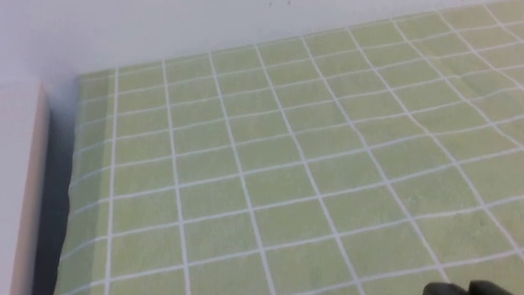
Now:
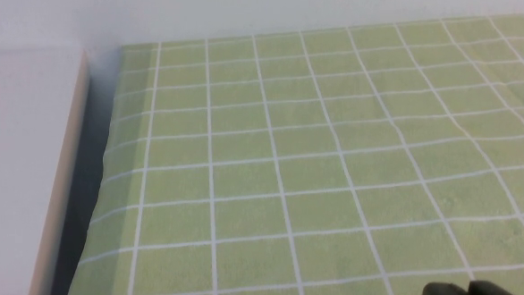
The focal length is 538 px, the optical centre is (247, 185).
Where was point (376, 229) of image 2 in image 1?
[346, 235]
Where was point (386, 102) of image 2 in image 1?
[345, 106]
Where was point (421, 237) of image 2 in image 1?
[390, 238]
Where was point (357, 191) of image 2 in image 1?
[324, 199]
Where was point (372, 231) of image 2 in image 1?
[342, 238]
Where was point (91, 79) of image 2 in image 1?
[51, 111]
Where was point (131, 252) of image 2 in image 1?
[102, 285]
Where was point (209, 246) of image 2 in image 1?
[182, 270]
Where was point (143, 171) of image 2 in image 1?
[109, 200]
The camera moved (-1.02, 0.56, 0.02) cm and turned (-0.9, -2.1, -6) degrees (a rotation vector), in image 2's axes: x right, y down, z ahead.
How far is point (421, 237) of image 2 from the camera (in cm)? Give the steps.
Same point in image 1: (390, 238)
Lens distortion: small
With the camera's turn undone = (390, 238) rotated by (0.9, 2.1, 6) degrees = (405, 246)
Disparity in x = 405 − 421 = -16 px
Pixels from centre = 405 − 247 = 158 px
Depth = (focal length × move right − pixels from centre × move ahead) / disparity = (538 × (-1.02) − 158 × 0.02) / (-16) = (-548.76 − 3.16) / (-16) = -551.92 / (-16) = 34.5 cm
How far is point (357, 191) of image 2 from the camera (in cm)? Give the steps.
Same point in image 1: (324, 199)
Lens distortion: small
With the camera's turn undone = (324, 199) rotated by (0.9, 2.1, 6) degrees = (343, 200)
Disparity in x = 343 − 357 = -14 px
Pixels from centre = 343 − 247 = 96 px
Depth = (focal length × move right − pixels from centre × move ahead) / disparity = (538 × (-1.02) − 96 × 0.02) / (-14) = (-548.76 − 1.92) / (-14) = -550.68 / (-14) = 39.3 cm
